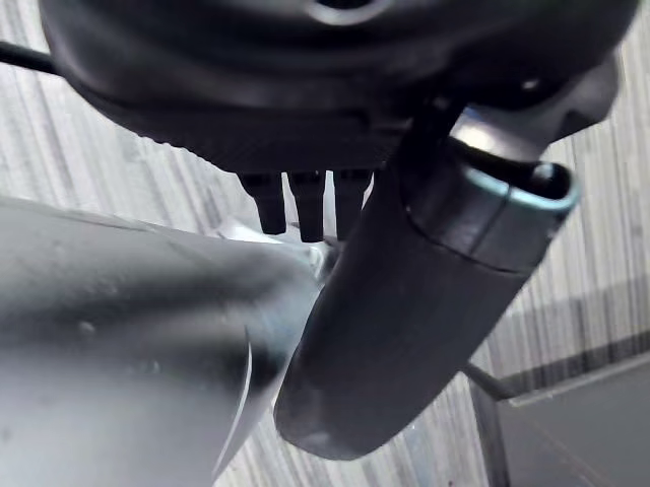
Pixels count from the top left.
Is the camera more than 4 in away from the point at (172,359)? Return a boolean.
False

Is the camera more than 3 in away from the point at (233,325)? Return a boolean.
True

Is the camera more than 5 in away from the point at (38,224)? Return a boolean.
False

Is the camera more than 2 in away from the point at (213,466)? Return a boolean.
True

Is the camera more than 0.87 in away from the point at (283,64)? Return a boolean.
True

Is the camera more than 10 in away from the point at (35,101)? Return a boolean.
True

